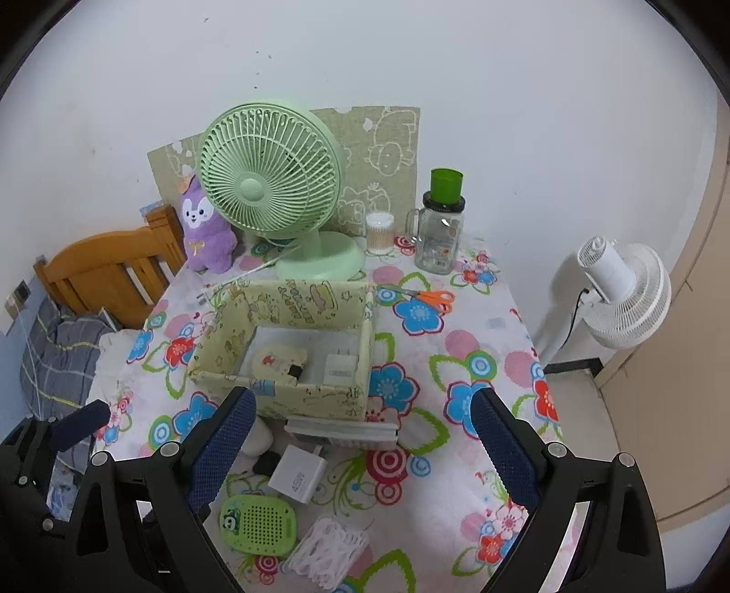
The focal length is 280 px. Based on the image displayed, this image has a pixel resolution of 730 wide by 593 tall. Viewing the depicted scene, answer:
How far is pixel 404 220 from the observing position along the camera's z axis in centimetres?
58.3

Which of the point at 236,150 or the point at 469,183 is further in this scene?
the point at 469,183

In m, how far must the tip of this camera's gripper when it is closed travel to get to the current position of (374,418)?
0.216

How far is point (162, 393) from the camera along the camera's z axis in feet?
1.127

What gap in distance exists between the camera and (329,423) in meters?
0.281

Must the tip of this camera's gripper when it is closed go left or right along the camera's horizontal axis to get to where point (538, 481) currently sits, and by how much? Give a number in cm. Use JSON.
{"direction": "right", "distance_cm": 4.8}

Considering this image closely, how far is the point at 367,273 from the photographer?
51.4 cm

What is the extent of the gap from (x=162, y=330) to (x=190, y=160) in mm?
363

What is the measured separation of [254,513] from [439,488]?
20.6 centimetres

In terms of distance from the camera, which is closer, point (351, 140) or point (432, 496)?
point (432, 496)

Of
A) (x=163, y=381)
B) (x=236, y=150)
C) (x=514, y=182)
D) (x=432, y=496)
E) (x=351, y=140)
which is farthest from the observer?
(x=514, y=182)

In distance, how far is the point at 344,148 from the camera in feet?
1.541

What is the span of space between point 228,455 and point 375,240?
19.42 inches

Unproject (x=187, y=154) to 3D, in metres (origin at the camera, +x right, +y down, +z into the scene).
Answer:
(-0.375, -0.338, 0.445)

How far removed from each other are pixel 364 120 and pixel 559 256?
0.607 meters

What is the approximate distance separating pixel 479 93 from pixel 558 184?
0.281 metres

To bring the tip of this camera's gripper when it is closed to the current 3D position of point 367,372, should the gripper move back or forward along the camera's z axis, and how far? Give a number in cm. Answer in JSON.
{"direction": "forward", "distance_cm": 13.3}

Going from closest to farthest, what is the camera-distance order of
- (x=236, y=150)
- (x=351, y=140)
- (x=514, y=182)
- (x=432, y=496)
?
(x=432, y=496), (x=236, y=150), (x=351, y=140), (x=514, y=182)

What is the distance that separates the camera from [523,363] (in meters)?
0.362

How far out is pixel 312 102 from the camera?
1.311 ft

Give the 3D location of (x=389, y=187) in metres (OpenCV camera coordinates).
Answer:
(0.054, -0.254, 0.530)

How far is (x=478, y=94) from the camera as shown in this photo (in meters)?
0.372

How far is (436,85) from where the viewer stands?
369 millimetres

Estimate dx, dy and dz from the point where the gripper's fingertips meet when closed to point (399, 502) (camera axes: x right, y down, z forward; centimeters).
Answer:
(3.8, 16.8, 12.1)

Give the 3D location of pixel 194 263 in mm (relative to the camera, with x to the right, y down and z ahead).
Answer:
(-367, -106, 525)

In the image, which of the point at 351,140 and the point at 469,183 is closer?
the point at 351,140

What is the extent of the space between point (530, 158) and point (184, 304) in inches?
30.62
